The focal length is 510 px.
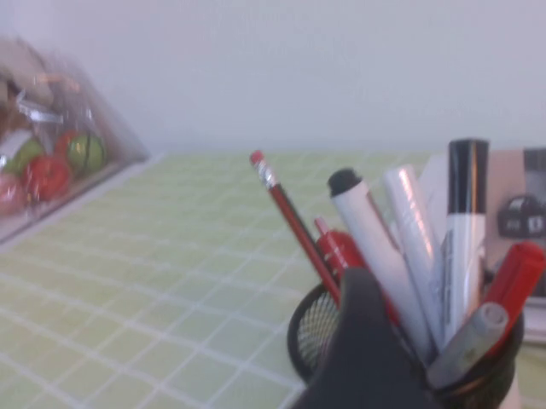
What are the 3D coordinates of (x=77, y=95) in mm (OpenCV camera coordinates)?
(-365, -222, 1003)

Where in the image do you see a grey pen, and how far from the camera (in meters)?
(466, 344), 0.176 meters

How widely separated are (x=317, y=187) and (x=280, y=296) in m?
0.206

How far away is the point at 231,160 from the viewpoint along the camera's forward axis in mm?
782

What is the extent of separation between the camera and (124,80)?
2.989ft

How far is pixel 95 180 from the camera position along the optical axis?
3.167ft

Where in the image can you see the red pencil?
(287, 213)

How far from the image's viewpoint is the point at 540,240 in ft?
1.171

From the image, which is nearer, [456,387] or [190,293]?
[456,387]

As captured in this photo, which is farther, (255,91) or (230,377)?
(255,91)

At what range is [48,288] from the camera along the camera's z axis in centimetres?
56.8

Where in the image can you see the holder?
(315,329)

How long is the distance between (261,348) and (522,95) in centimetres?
37.0

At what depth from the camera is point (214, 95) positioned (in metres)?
0.792

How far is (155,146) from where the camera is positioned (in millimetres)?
953

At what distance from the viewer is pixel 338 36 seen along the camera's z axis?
614 millimetres

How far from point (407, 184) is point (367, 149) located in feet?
1.477

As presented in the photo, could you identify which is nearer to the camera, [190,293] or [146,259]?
[190,293]

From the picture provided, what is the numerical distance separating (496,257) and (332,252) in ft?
0.578

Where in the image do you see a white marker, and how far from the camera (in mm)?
[376, 255], 229 mm

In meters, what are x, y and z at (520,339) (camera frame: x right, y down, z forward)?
(0.091, 0.046, 0.186)
